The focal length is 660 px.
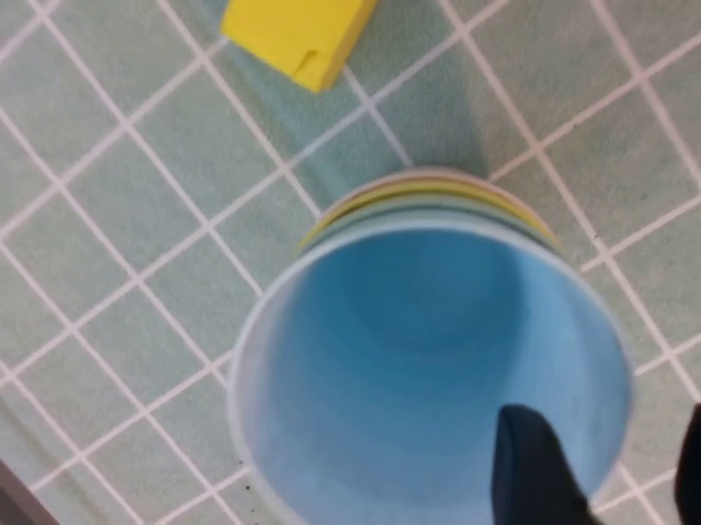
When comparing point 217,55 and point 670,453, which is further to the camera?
point 670,453

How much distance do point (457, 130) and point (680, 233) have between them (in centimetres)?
8.9

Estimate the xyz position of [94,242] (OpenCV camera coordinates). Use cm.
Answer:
(-10.2, -1.2, 27.5)

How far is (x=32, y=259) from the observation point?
281 mm

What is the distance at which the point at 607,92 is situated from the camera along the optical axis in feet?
0.756

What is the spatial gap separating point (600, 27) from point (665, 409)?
0.150m

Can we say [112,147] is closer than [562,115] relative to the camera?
No

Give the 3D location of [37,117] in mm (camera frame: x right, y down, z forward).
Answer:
(-119, -60, 261)

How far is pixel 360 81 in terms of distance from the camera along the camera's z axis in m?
0.240

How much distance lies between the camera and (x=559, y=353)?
18.7 centimetres

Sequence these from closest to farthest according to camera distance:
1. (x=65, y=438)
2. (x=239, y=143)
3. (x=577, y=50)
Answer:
1. (x=577, y=50)
2. (x=239, y=143)
3. (x=65, y=438)

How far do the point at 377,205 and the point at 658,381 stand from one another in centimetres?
16.8

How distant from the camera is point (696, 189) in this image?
0.237 meters

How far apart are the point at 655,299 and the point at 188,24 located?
0.658 ft

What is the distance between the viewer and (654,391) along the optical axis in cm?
26.4

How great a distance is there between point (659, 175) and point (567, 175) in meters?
0.031

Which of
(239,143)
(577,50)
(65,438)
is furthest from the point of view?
(65,438)

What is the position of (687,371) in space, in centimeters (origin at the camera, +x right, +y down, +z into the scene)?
(13.4, 3.9, 26.0)

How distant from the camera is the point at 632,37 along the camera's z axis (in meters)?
0.223

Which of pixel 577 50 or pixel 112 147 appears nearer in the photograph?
pixel 577 50

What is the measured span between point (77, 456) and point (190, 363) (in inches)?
3.02

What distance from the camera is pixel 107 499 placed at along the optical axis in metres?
0.315

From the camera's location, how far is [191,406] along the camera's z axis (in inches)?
11.58
